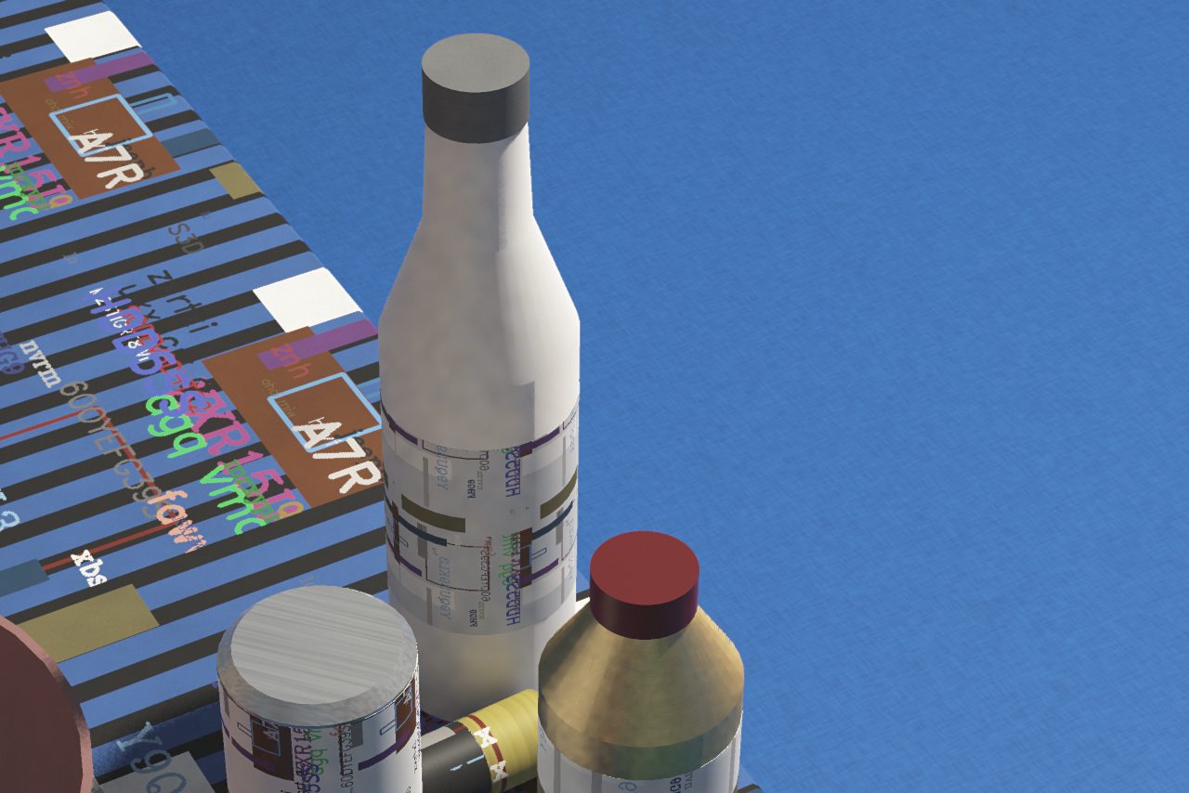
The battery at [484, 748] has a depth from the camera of 914 millimetres.
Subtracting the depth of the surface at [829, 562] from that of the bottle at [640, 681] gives -1302 millimetres.
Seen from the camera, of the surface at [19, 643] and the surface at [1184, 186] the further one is the surface at [1184, 186].
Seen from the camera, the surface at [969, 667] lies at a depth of 2041 millimetres.
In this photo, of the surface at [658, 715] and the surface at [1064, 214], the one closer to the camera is the surface at [658, 715].
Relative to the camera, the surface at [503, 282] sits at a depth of 858 millimetres.
